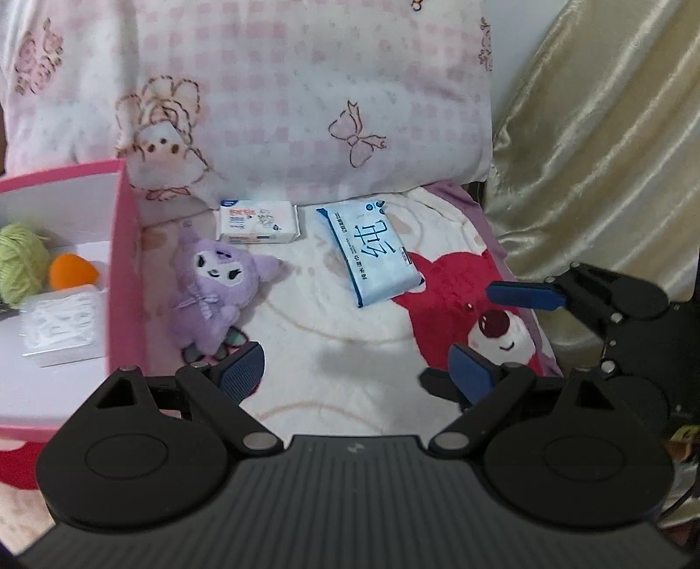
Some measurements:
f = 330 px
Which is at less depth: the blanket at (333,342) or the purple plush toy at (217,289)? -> the purple plush toy
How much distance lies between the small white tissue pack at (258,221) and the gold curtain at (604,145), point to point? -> about 701 millimetres
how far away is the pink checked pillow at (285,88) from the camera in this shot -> about 288 millimetres
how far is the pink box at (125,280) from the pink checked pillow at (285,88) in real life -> about 233 millimetres
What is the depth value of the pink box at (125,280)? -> about 199 millimetres
